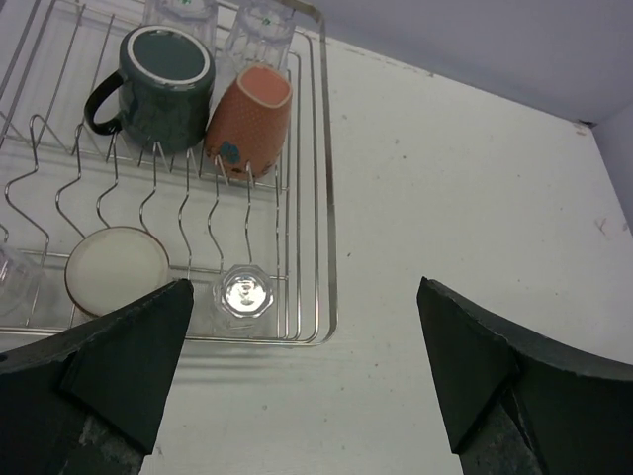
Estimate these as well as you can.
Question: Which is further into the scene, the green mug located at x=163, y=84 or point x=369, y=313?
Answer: point x=369, y=313

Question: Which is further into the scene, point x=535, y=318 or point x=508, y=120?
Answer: point x=508, y=120

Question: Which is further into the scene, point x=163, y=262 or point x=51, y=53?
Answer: point x=51, y=53

